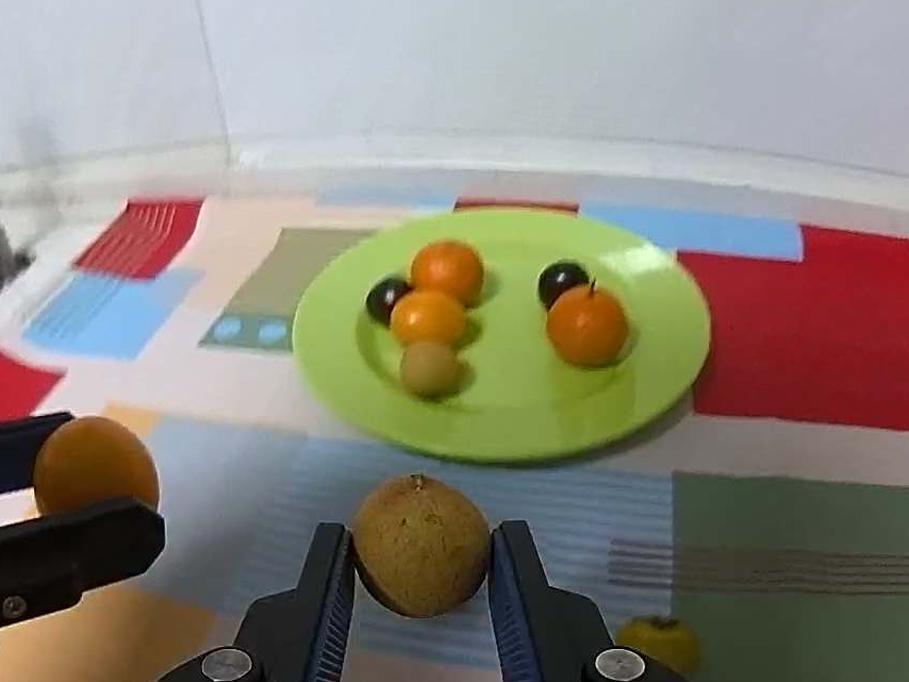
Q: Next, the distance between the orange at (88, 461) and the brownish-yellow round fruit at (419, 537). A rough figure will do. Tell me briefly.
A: It's about 7 cm.
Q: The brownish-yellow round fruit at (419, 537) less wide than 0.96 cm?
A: Nope.
